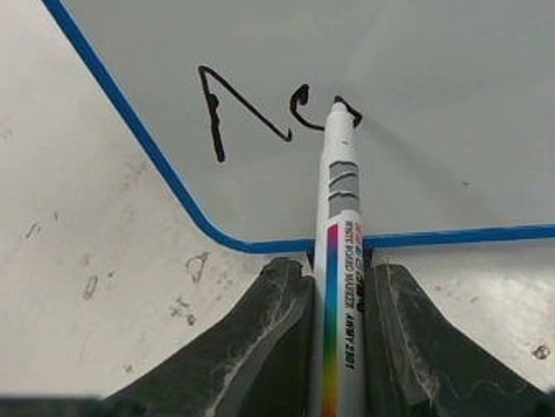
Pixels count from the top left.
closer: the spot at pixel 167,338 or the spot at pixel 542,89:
spot at pixel 542,89
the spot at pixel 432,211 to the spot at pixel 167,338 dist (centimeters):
13.2
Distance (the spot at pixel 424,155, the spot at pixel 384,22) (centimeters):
5.0
